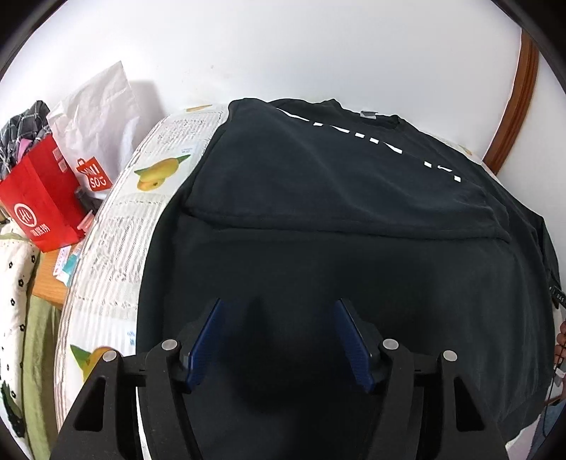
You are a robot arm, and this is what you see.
Query: If you measured from the camera, how much farther would the surface at 346,98 be than the surface at 394,281 (millimetres)? Digits only.
Result: 222
Query: Of the surface at 226,203 and the surface at 249,308, which one is farther from the camera?
Result: surface at 226,203
Query: How far away does the surface at 375,240 sit from the point where this was shot (millimetres)? Digits only.
Result: 190
Query: Please tell me the depth of the surface at 293,247 as seen from the camera. Report lengths in millimetres. Digits only.
Result: 178
Query: Compute the depth of the surface at 291,208 in camera coordinates. Report lengths in millimetres. Digits only.
Result: 197
Query: Find the distance between the surface at 226,203 and the surface at 293,247. Report lengths in millimetres. Digits only.
Result: 74
